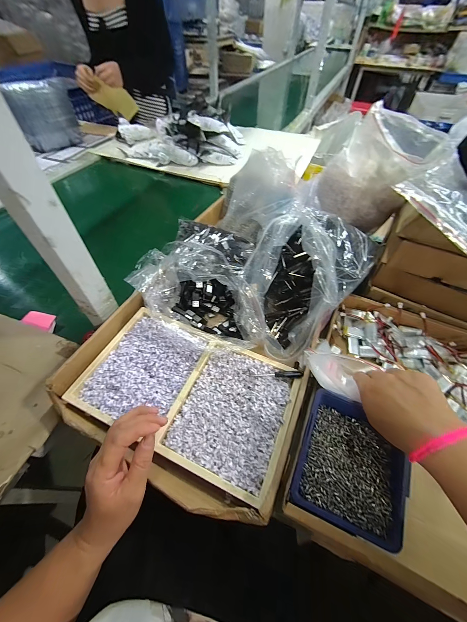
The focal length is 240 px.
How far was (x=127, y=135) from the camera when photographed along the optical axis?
1056mm

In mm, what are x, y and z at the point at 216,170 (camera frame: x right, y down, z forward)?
(-68, -558, 952)

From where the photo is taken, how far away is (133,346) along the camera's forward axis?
41.3cm

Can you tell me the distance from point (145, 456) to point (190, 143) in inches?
39.67

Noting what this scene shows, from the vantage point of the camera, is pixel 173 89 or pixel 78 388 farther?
pixel 173 89

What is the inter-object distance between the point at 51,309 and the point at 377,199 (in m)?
0.715

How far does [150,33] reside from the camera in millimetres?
1072

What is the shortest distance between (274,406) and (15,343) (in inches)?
19.30

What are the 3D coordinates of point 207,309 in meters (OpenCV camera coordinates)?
(-0.054, -0.004, 0.505)

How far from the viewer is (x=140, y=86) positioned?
118.8 cm

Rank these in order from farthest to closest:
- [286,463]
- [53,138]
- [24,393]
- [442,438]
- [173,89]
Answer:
[173,89] > [53,138] > [24,393] > [286,463] > [442,438]

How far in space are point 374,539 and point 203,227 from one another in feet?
1.903

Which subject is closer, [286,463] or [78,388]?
[286,463]

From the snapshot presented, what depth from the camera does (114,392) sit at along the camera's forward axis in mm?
370

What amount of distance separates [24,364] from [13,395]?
5.7cm

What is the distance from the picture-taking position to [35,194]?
263 mm

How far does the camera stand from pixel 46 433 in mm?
361

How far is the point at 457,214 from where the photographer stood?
0.341 meters

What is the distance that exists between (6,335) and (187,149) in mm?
836

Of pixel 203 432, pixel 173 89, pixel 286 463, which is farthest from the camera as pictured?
pixel 173 89

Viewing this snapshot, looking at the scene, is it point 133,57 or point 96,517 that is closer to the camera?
point 96,517

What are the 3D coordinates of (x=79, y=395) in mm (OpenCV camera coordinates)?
(-240, 133, 374)

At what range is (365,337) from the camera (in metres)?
0.447
